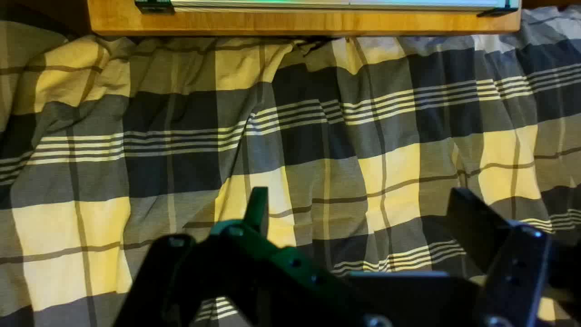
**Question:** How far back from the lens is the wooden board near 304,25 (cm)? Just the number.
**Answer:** 51.9

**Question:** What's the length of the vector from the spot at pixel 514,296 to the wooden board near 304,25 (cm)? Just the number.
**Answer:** 50.7

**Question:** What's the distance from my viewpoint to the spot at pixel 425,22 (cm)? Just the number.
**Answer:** 55.5

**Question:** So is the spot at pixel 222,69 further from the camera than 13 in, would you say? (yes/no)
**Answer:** Yes

